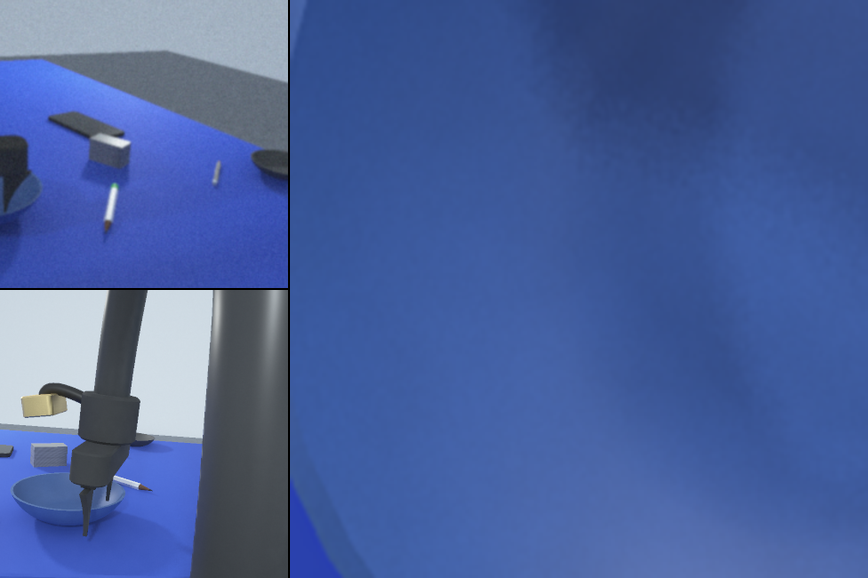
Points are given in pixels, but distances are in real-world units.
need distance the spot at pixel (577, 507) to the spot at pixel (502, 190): I'd say 4 cm.
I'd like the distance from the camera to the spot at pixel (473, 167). It's 12 cm away.
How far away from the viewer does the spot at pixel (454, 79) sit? I'd say 11 cm.
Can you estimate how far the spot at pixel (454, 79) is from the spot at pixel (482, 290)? Close to 3 cm.
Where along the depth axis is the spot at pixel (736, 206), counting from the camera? It's roughly 13 cm from the lens.
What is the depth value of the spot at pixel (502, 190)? Close to 12 cm.
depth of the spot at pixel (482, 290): Somewhere near 12 cm.
